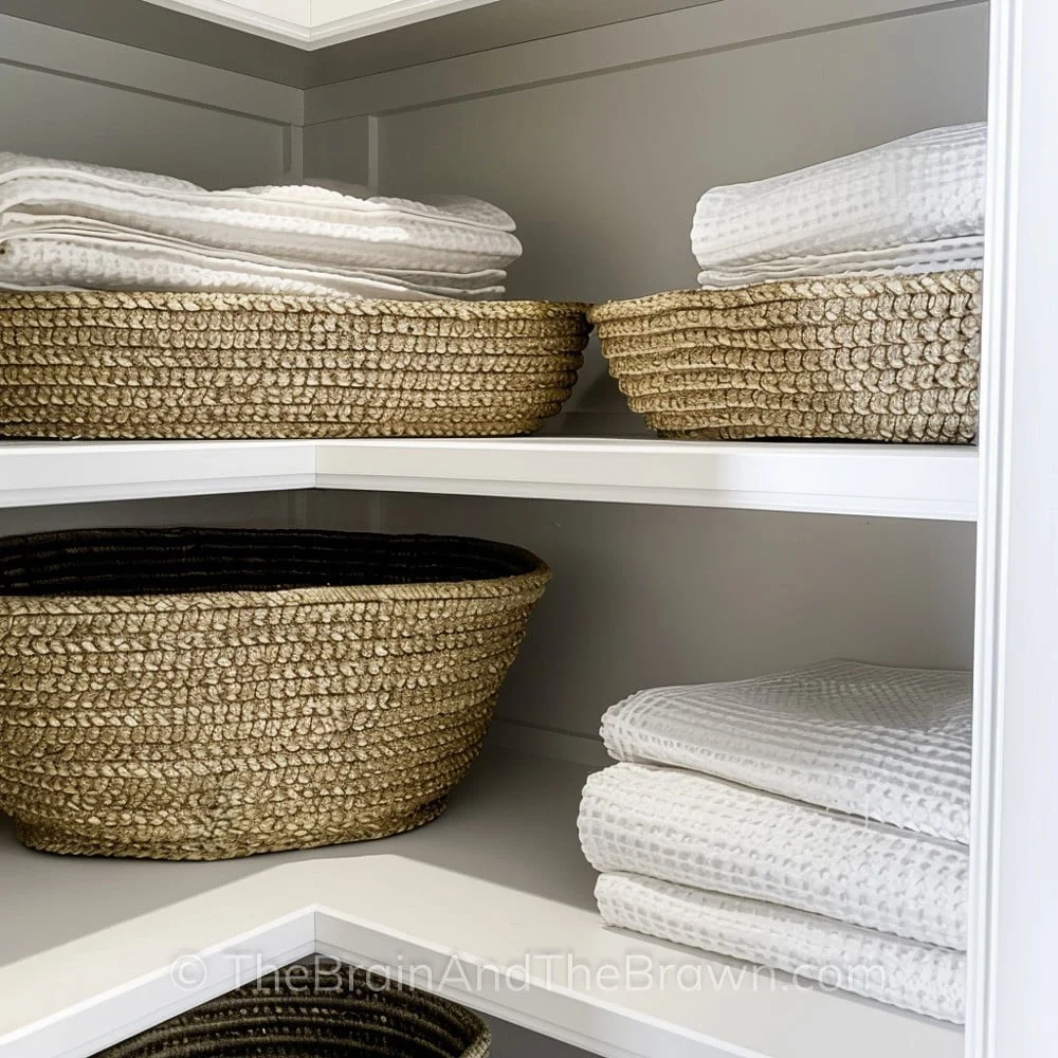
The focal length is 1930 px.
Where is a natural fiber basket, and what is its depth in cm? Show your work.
Location: (803, 358)
Edge pixels: (606, 358), (978, 358)
Apparent size = 978 − 606 = 372 px
Real size ≈ 27.8 cm
Distance from the camera = focal length × real size ÷ apparent size = 1930 × 27.8 ÷ 372 = 144.2 cm
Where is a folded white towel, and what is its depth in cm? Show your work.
Location: (774, 853)
Edge pixels: (581, 802), (965, 900)
Apparent size = √((965 − 581)² + (900 − 802)²) = 396 px
Real size ≈ 29.1 cm
Distance from the camera = focal length × real size ÷ apparent size = 1930 × 29.1 ÷ 396 = 141.8 cm
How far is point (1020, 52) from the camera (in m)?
1.156
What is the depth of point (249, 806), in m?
1.642
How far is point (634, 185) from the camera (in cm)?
191.3
